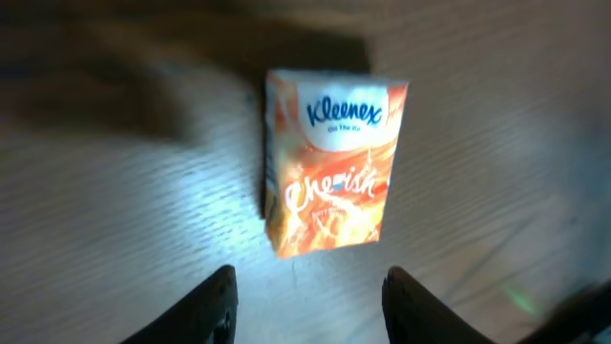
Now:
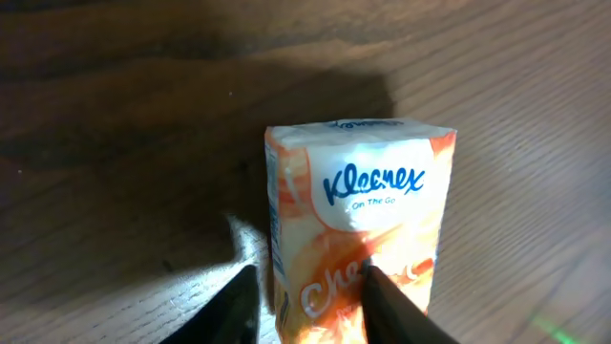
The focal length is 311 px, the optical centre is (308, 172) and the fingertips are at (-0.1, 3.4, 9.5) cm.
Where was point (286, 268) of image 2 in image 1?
[276, 174]
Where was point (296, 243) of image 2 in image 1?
[285, 152]
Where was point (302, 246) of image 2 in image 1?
[289, 154]
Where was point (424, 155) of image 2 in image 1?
[381, 97]
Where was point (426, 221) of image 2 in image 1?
[382, 150]
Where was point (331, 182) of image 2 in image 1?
[313, 109]
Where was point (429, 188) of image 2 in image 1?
[384, 123]
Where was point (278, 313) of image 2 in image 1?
[267, 216]
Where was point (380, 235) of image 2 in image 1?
[349, 158]
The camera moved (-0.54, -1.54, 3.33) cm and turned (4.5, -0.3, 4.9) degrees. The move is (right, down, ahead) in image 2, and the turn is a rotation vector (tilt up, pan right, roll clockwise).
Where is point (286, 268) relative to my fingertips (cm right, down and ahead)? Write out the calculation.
Same point in image 1: (276, 174)
Lens distortion: small
With the camera's turn undone = (276, 174) rotated by (-4.5, 0.3, -4.9) degrees = (279, 201)
Shift in y = 201 - 268 = -67 px
Pixels from centre = 201 - 172 = 29 px
Depth = (focal length * move down - pixels from centre * move ahead) / shift = (311 * (-1.54) - 29 * 3.33) / (-67) = (-478.94 - 96.57) / (-67) = -575.51 / (-67) = 8.6 cm
Right of the camera = (x - centre x) * depth / focal length = (286 - 308) * 8.6 / 311 = -0.6 cm
Down from the camera = (y - centre y) * depth / focal length = (268 - 172) * 8.6 / 311 = 2.7 cm
From the fingertips = (right, down, depth) - fingertips = (-0.6, 2.7, 8.6) - (-0.1, 3.4, 9.5) = (-0.5, -0.7, -0.9) cm
Would closing now pinch that exact spot? maybe
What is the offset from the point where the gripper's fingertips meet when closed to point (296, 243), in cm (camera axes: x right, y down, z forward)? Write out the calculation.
Same point in image 1: (285, 152)
Lens distortion: small
With the camera's turn undone = (285, 152) rotated by (-4.5, 0.3, -4.9) degrees = (286, 178)
Shift in y = 178 - 243 = -65 px
Pixels from centre = 178 - 172 = 6 px
Depth = (focal length * move down - pixels from centre * move ahead) / shift = (311 * (-1.54) - 6 * 3.33) / (-65) = (-478.94 - 19.98) / (-65) = -498.92 / (-65) = 7.7 cm
Right of the camera = (x - centre x) * depth / focal length = (296 - 308) * 7.7 / 311 = -0.3 cm
Down from the camera = (y - centre y) * depth / focal length = (243 - 172) * 7.7 / 311 = 1.8 cm
From the fingertips = (right, down, depth) - fingertips = (-0.3, 1.8, 7.7) - (-0.1, 3.4, 9.5) = (-0.2, -1.6, -1.8) cm
Would closing now pinch that exact spot? no
